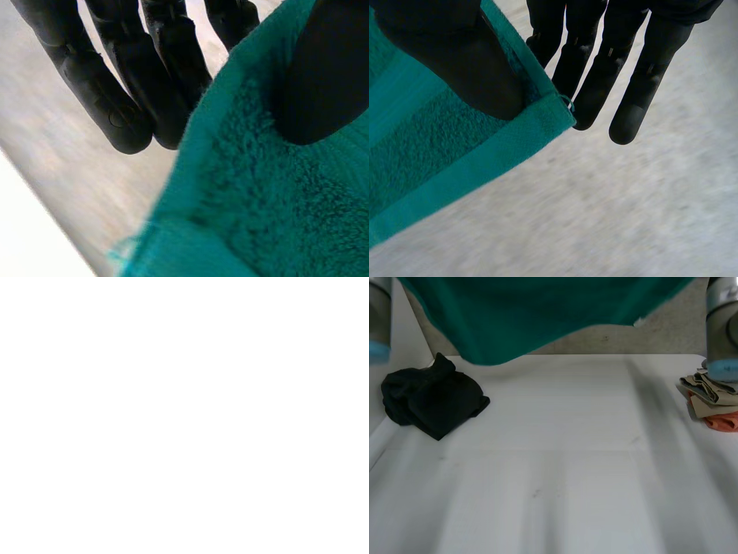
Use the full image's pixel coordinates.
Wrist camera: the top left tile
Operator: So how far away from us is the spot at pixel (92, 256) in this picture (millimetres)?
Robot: 620 millimetres
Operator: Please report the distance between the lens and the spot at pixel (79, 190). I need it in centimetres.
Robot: 67.4 centimetres
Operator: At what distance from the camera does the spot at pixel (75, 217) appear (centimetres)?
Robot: 66.5 centimetres
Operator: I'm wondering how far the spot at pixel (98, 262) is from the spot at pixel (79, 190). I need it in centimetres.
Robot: 14.3 centimetres
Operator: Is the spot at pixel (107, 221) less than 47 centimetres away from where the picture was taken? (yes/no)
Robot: No
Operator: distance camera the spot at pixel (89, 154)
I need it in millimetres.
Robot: 687 millimetres
